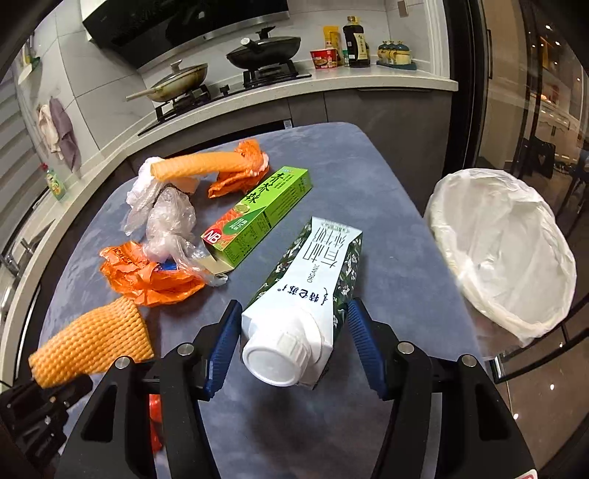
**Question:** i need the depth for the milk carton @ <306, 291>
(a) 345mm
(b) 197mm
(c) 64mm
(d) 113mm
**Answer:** d

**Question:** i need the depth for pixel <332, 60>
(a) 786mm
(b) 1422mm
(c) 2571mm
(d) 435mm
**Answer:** a

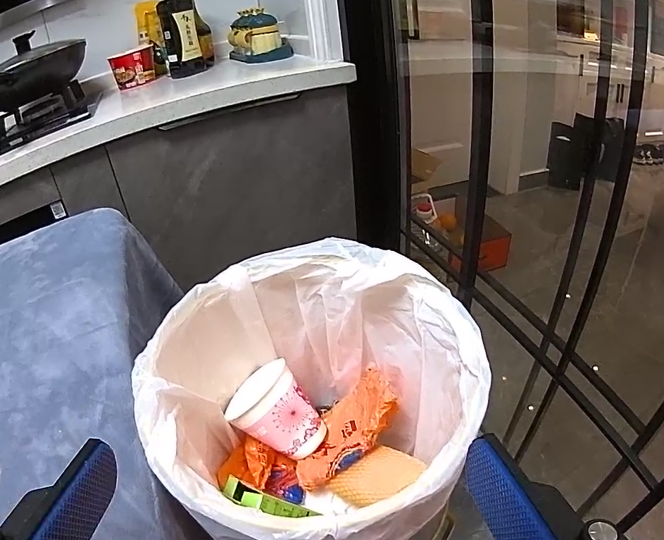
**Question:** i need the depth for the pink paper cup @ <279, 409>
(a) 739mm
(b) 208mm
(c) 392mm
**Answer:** c

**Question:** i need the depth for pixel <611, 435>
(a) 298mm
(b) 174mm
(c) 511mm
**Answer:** c

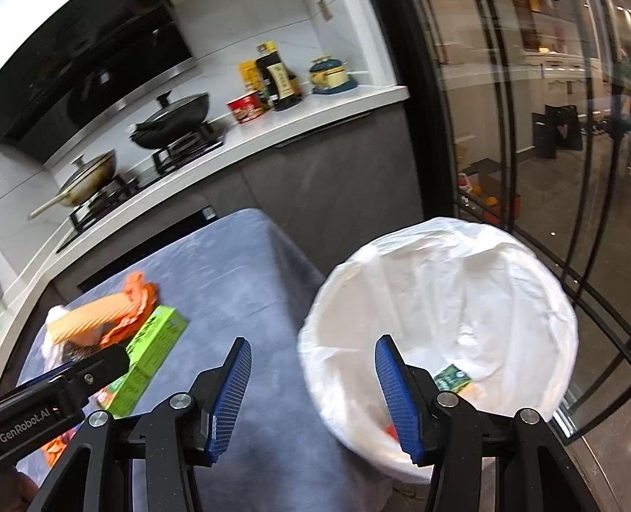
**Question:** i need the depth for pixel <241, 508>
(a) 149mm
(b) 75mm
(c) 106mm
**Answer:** a

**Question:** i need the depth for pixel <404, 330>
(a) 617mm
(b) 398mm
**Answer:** b

